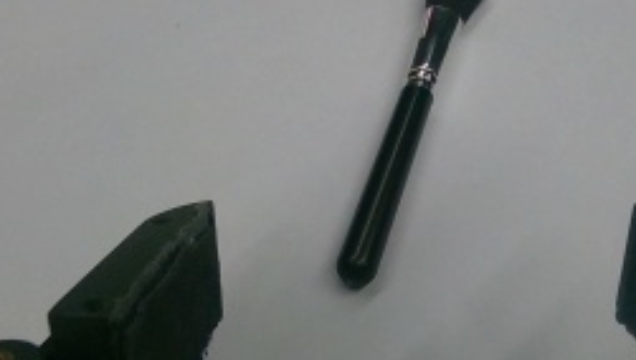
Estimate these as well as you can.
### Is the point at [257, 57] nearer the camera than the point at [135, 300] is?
no

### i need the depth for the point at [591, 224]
The camera is 16.3 centimeters from the point at [591, 224].

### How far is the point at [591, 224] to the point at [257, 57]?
Roughly 14.1 centimeters in a straight line.

